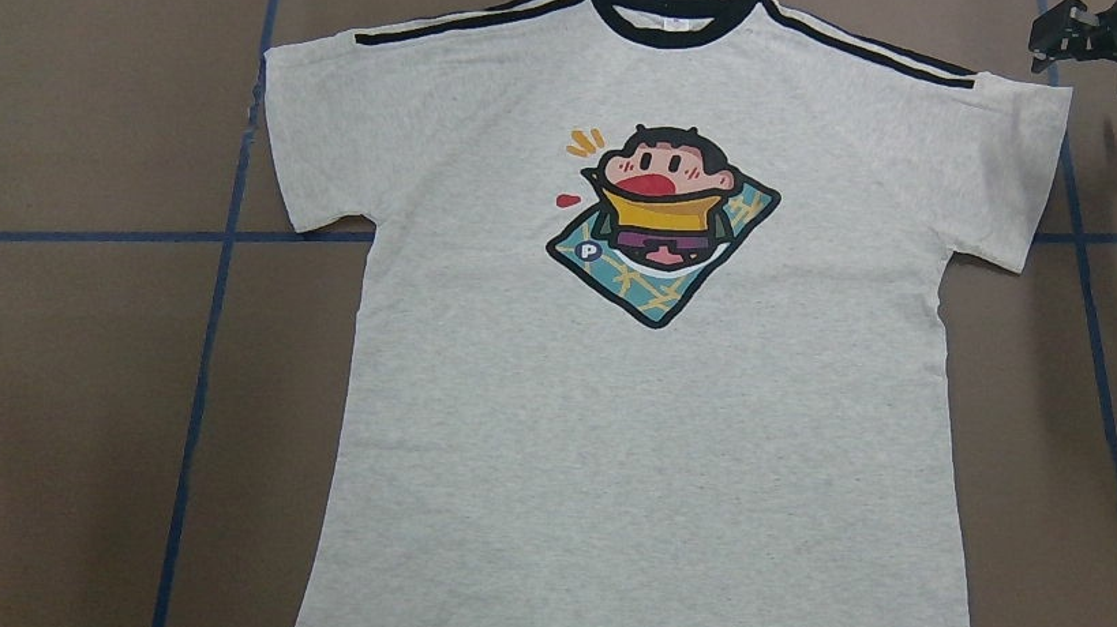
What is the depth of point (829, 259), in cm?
88.4
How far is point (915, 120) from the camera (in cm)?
94.3
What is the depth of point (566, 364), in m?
0.852
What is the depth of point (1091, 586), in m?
0.790
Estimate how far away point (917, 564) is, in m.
0.791
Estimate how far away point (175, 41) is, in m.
0.976
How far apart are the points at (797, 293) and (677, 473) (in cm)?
20.2
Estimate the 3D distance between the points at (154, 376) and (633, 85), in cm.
52.2
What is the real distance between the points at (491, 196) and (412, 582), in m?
0.361
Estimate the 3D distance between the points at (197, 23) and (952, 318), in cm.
81.3
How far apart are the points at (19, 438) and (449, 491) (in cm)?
37.6
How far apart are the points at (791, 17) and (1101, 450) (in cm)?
52.0
